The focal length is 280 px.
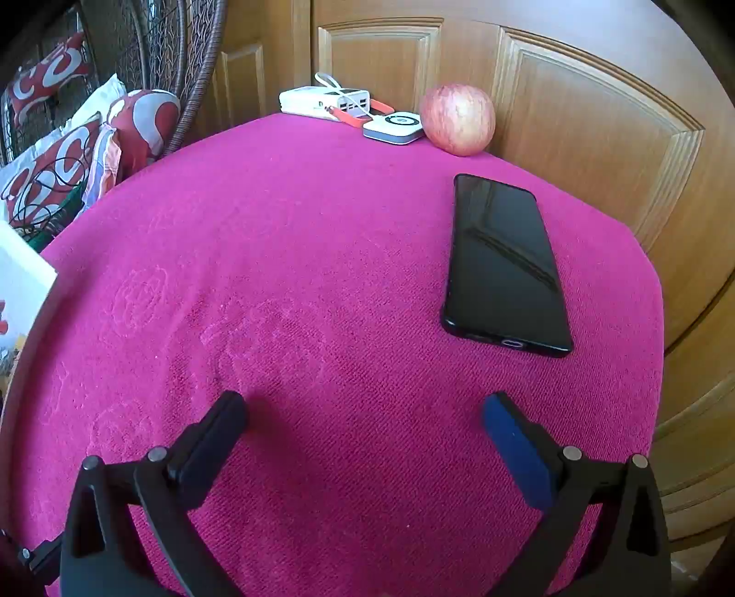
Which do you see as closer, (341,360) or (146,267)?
(341,360)

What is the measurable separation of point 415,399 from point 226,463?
0.086 m

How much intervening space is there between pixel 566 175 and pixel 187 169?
1.429 ft

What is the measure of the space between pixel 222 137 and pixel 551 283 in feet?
1.404

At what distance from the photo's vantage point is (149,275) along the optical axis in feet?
0.518

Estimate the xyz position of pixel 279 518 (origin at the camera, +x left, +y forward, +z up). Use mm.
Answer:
(32, 84, -80)

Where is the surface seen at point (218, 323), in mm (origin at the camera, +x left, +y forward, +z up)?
(77, 137, -7)

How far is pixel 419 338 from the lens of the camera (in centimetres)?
13.3

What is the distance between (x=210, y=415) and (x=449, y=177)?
0.812ft

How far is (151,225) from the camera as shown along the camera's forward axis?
0.637ft

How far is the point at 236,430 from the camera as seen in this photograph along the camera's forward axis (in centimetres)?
9.5

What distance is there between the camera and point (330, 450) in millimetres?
103

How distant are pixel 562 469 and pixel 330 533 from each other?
0.274 feet

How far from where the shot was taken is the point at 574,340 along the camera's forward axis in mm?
130

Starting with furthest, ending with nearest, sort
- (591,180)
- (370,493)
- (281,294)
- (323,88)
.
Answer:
(323,88), (591,180), (281,294), (370,493)

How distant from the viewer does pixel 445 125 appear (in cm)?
22.4

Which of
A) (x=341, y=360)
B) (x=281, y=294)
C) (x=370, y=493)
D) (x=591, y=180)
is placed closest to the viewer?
(x=370, y=493)

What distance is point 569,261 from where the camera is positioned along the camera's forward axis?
168 millimetres

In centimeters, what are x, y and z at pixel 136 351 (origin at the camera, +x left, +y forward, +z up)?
(13.1, 12.3, -2.4)

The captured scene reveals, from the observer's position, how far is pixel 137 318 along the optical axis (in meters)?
0.137

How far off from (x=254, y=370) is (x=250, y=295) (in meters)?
0.046

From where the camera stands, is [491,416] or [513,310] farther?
[513,310]

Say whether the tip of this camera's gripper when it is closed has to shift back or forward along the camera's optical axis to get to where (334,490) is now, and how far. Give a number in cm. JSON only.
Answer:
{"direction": "back", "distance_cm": 3.7}

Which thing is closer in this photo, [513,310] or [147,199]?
[513,310]

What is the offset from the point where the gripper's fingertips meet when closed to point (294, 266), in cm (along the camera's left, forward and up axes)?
(4.2, 3.1, 6.2)

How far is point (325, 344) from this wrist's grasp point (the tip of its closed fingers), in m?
0.028

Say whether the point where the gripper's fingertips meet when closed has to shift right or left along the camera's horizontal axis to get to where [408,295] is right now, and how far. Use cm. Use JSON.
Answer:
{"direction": "right", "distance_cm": 2.2}
